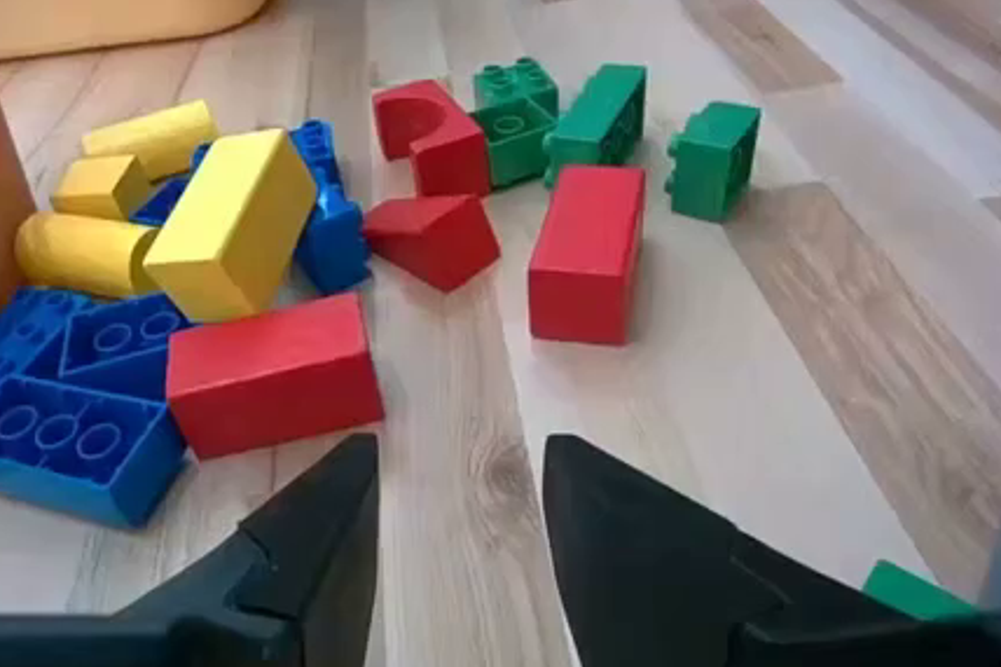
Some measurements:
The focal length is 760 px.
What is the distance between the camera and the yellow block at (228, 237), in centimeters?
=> Roughly 22.8 centimeters.
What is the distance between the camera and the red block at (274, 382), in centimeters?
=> Roughly 22.0 centimeters.
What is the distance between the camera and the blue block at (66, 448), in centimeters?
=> Roughly 22.1 centimeters.
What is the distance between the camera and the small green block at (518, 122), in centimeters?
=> Roughly 32.4 centimeters.
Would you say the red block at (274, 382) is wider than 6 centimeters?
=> no
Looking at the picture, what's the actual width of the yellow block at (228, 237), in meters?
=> My estimate is 0.039 meters.
